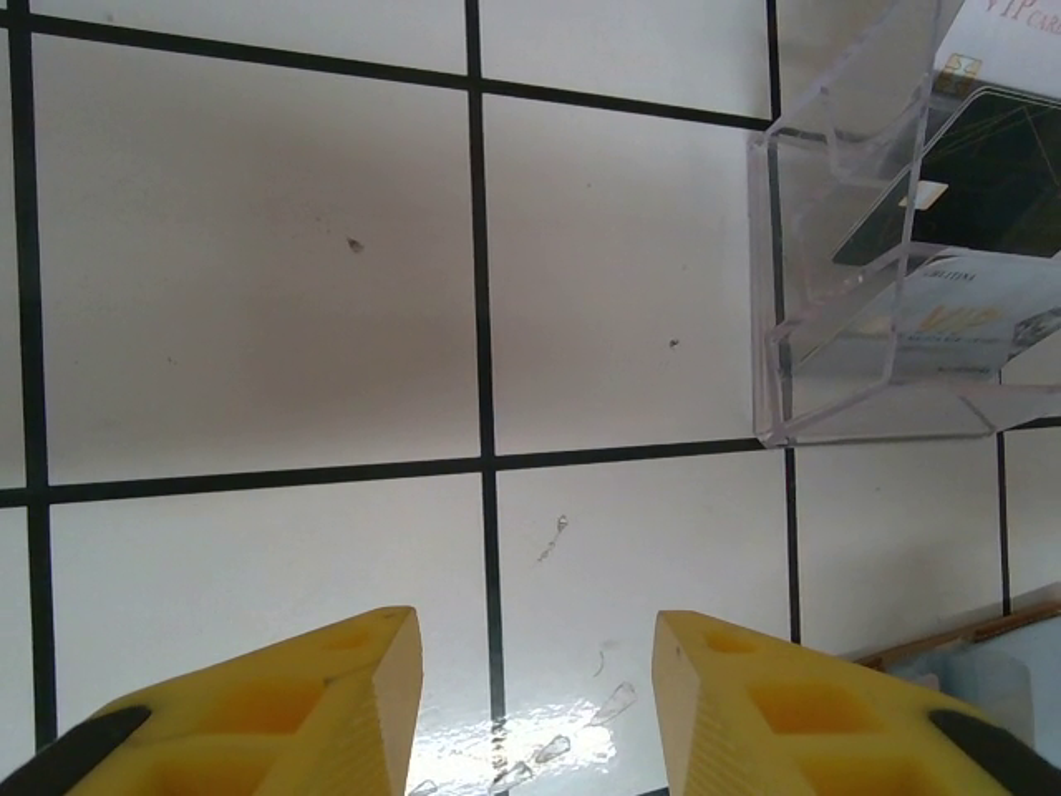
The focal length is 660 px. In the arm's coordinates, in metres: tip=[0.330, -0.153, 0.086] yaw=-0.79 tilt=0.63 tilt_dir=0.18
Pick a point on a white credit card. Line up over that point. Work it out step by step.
White credit card: pixel (1003, 42)
Where the gripper would land: (418, 549)
Error right in the picture ≈ 0.133 m
Error up in the picture ≈ 0.127 m
Picture right, in the arm's axes = (cos(yaw), sin(yaw)) = (cos(-0.79), sin(-0.79)) = (0.704, -0.710)
Picture up, in the arm's axes = (-sin(yaw), cos(yaw)) = (0.710, 0.704)
Move = error right × picture right + error up × picture up = 0.133 × (0.704, -0.710) + 0.127 × (0.710, 0.704) = (0.184, -0.005) m
Target = tip + move = (0.330, -0.153) + (0.184, -0.005) = (0.514, -0.158) m
Distance to move = √(0.184² + (-0.005)²) = 0.184 m
Lined up already (within 0.02 m)? 0.184 ≥ 0.02, so no
